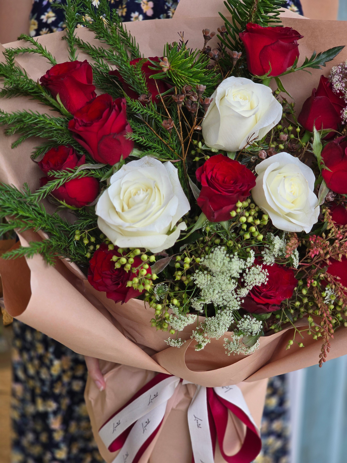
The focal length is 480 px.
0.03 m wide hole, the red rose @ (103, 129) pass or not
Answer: no
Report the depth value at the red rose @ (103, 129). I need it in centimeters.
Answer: About 41.5 cm.
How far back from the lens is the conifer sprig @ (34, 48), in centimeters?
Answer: Maybe 48.7 cm.
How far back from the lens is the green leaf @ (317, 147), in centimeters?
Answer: It's about 45.0 cm away.
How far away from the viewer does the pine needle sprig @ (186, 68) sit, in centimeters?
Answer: It's about 42.5 cm away.
